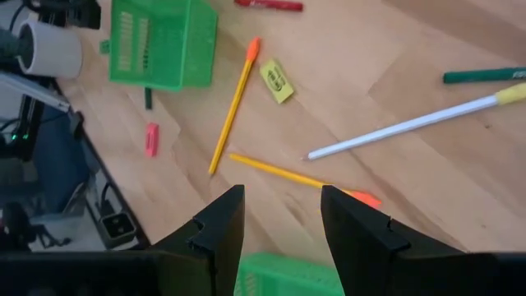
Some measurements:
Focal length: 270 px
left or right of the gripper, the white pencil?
right
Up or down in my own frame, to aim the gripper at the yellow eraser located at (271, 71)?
up
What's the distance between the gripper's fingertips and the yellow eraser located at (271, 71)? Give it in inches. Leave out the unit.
7.8
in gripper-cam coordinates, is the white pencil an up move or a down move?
up
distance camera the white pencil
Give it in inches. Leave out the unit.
7.0
